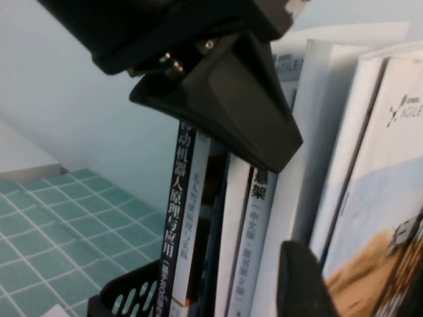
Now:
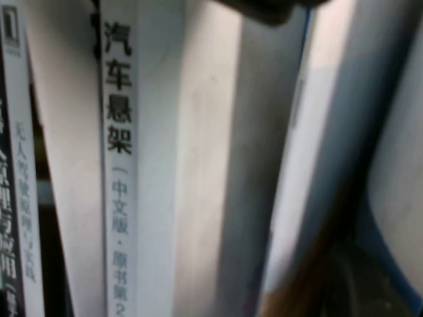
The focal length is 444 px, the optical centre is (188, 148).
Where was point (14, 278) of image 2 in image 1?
[170, 257]
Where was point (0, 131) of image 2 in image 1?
[182, 175]
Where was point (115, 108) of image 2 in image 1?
[260, 176]
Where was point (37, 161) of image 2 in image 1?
[203, 195]
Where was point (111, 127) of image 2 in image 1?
[255, 185]
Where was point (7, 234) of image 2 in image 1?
[172, 230]
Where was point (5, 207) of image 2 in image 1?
[175, 216]
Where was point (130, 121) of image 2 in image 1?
[266, 184]
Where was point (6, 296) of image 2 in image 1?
[161, 267]
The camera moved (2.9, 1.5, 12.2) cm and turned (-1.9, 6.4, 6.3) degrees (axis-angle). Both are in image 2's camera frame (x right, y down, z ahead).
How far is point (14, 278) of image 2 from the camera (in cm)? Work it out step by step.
In image 1: (170, 257)
Lens distortion: small
Without the rotation = (170, 257) rotated by (1.9, -6.4, -6.3) degrees = (132, 247)
Shift in x = 132 - 14 = 118 px
Pixels from centre = 132 - 188 = -56 px
Depth = (focal length · move right - pixels from centre · move ahead) / shift = (444 · 2.9 - (-56) · 12.2) / 118 = (1287.6 - (-683.2)) / 118 = 1970.8 / 118 = 16.7 cm
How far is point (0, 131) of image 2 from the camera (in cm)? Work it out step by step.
In image 1: (182, 175)
Lens distortion: small
Without the rotation = (182, 175) rotated by (1.9, -6.4, -6.3) degrees = (134, 164)
Shift in x = 134 - 0 = 134 px
Pixels from centre = 134 - 188 = -54 px
Depth = (focal length · move right - pixels from centre · move ahead) / shift = (444 · 2.9 - (-54) · 12.2) / 134 = (1287.6 - (-658.8)) / 134 = 1946.4 / 134 = 14.5 cm
